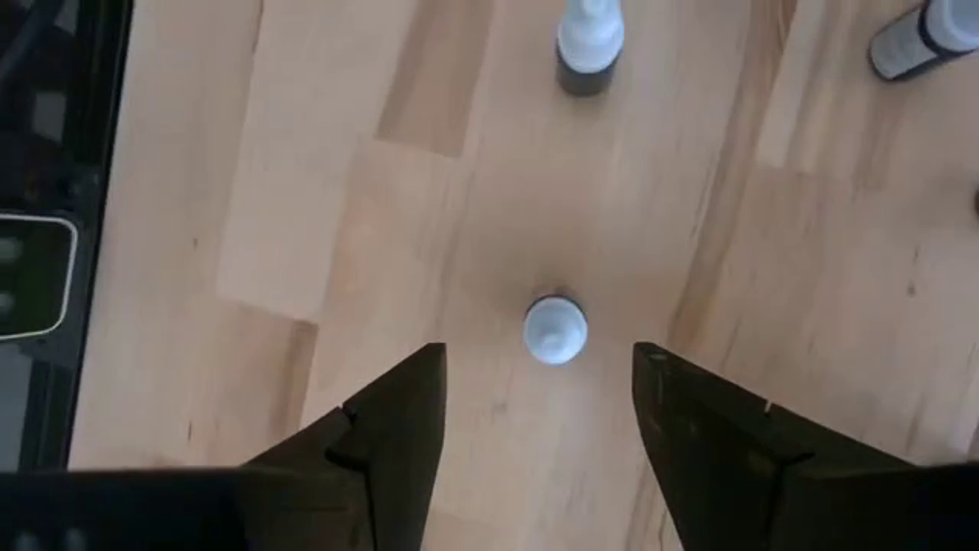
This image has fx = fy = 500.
### If the small whitish bottle seen at 929,37 were moved across to the opposite side of the gripper, which way would it go in the image, left or right?
left

### A pointer held at the white cap seen at 556,323 should indicate the small whitish bottle seen at 929,37. Which way in the image does it aim horizontally, left or right?
right

